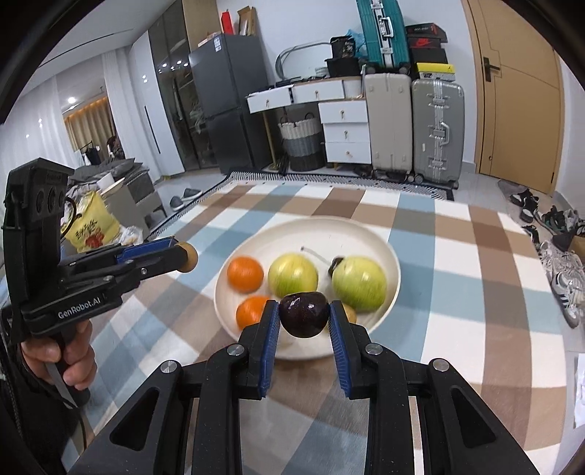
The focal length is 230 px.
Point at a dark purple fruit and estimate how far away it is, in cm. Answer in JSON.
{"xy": [303, 312], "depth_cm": 11.3}
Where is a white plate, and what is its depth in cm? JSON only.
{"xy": [329, 236], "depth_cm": 29.6}
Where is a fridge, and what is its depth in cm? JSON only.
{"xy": [228, 69], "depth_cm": 135.6}
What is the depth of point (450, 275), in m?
0.22
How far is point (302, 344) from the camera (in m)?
0.19
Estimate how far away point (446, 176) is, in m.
1.21
